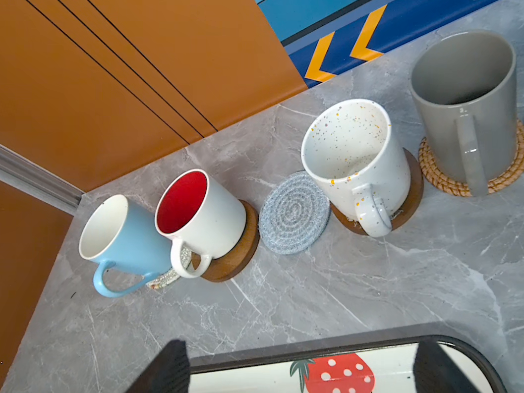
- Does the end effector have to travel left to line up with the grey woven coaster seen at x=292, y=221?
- Yes
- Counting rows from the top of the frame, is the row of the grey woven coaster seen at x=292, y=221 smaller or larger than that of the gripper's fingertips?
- Smaller
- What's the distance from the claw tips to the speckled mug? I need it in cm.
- About 29.8 centimeters
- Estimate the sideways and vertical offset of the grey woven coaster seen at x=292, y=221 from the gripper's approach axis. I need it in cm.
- 1.3 centimeters to the left / 16.0 centimeters down
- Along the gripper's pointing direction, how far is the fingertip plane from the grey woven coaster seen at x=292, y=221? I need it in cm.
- About 28.4 centimeters
